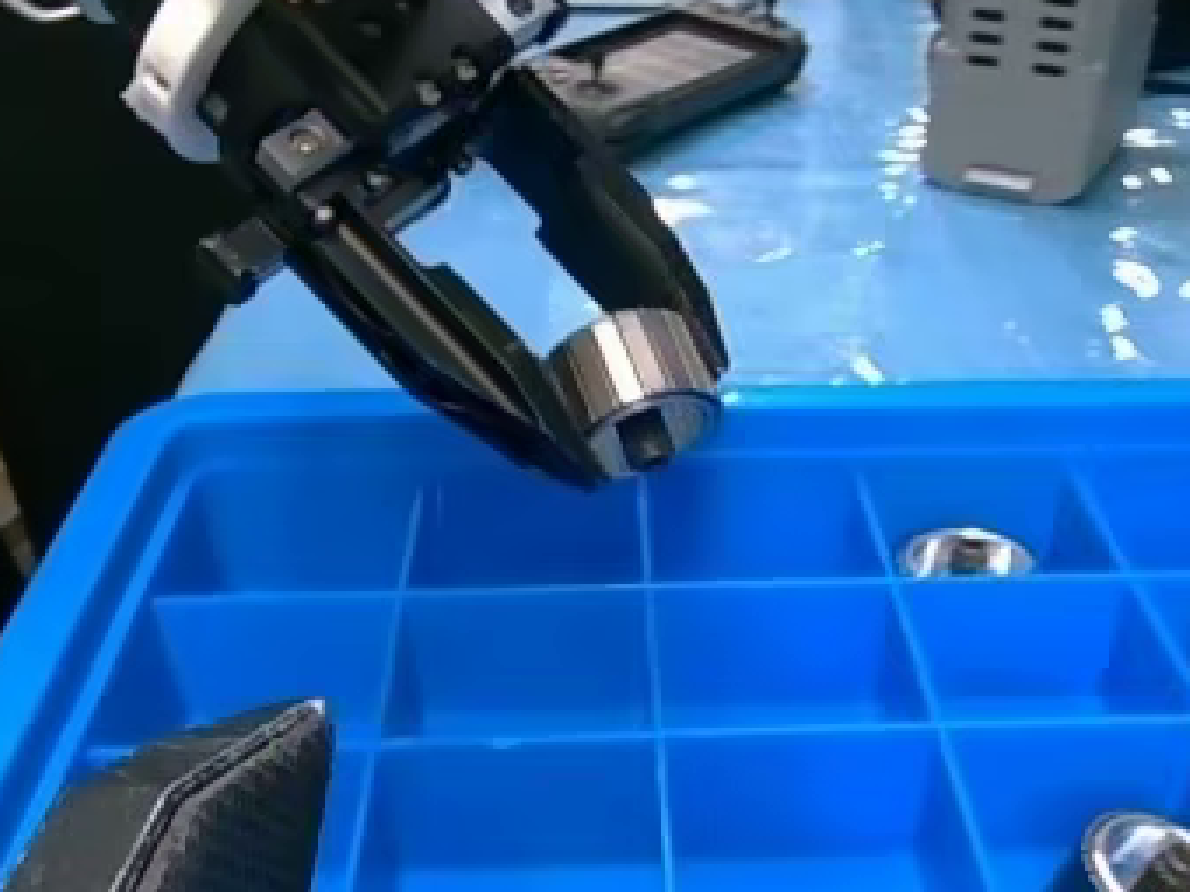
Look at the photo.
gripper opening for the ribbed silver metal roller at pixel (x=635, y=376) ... 29 mm
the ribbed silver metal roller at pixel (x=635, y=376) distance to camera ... 266 mm
